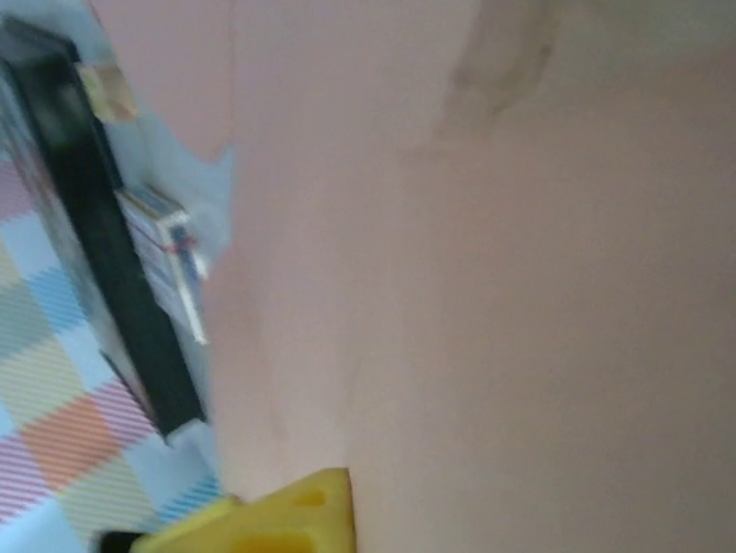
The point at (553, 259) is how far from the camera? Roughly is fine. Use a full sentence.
In camera coordinates, the point at (553, 259) has a depth of 12cm.

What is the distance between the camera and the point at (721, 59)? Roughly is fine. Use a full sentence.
The estimated depth of the point at (721, 59) from the camera is 8cm.

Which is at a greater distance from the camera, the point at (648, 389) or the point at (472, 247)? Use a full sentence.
Of the point at (648, 389) and the point at (472, 247), the one with the larger depth is the point at (472, 247).

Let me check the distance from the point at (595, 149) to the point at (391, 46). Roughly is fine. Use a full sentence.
The distance separating the point at (595, 149) and the point at (391, 46) is roughly 6cm.

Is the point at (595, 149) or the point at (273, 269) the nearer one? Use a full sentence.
Between the point at (595, 149) and the point at (273, 269), the one more in the foreground is the point at (595, 149).

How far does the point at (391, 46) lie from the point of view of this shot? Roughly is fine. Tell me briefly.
The camera depth at the point at (391, 46) is 13cm.

